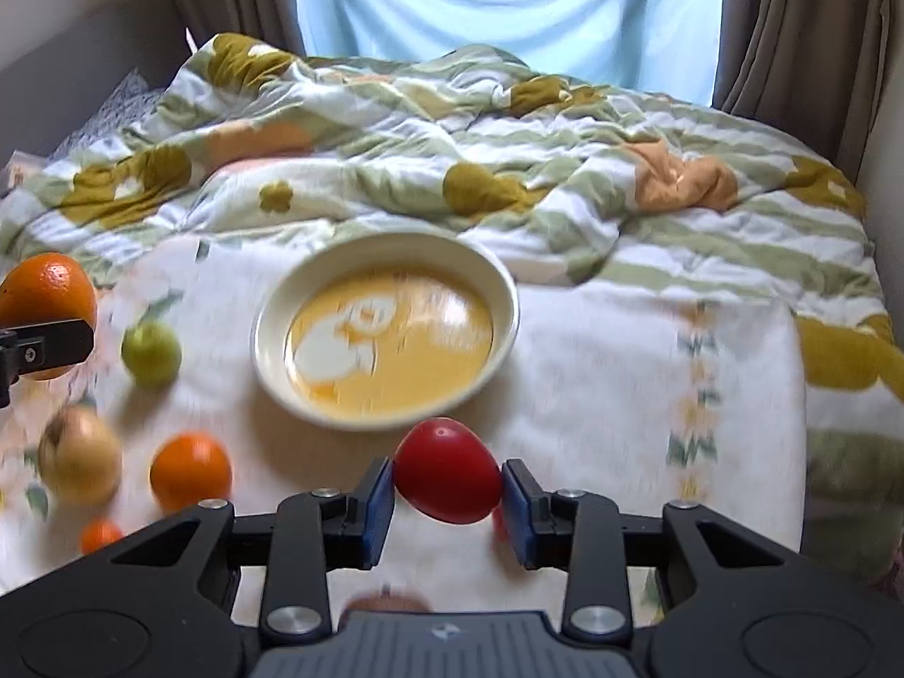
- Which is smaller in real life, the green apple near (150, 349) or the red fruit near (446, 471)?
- The red fruit
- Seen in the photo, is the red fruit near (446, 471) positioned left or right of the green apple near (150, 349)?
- Right
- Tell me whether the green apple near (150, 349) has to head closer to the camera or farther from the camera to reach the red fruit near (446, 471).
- Closer
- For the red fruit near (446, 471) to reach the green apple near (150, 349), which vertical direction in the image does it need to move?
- Up
